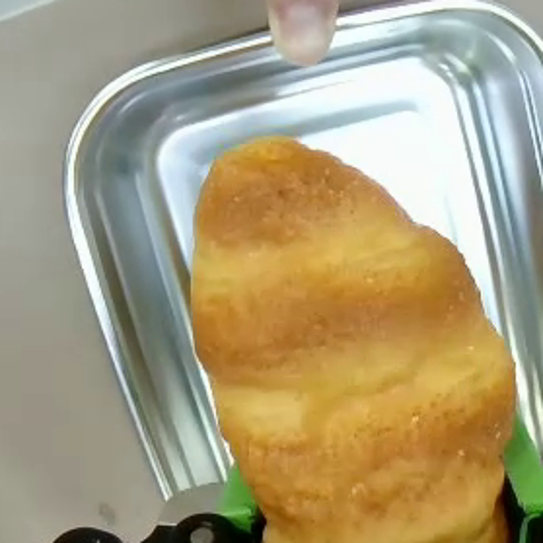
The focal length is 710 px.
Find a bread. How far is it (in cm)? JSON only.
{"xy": [361, 368], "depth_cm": 10.3}
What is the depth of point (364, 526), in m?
0.101
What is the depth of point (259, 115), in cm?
21.2
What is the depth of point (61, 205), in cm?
21.4
